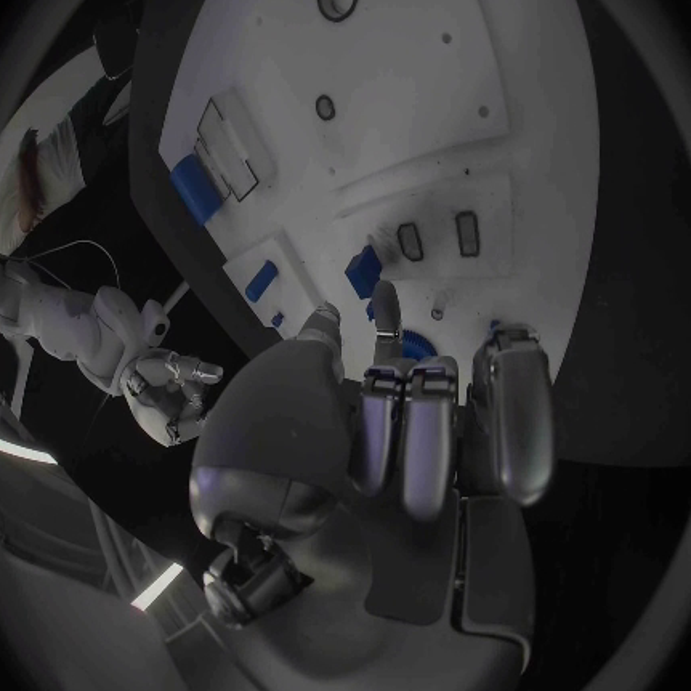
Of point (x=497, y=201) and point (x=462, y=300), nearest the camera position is point (x=497, y=201).
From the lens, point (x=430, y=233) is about 0.12m away.
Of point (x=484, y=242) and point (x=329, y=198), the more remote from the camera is point (x=329, y=198).
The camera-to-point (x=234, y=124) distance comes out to 0.11m.
